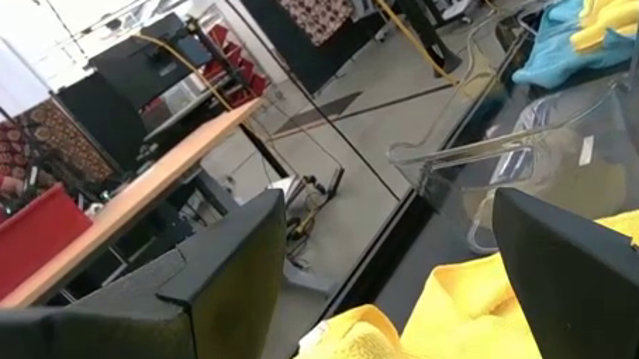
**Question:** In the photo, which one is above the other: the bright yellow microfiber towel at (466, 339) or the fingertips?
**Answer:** the fingertips

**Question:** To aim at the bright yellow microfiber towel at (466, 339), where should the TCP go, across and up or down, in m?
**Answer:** 0.049 m right and 0.142 m down

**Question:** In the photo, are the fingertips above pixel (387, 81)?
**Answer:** no

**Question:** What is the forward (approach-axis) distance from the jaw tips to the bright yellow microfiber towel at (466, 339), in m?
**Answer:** 0.101 m

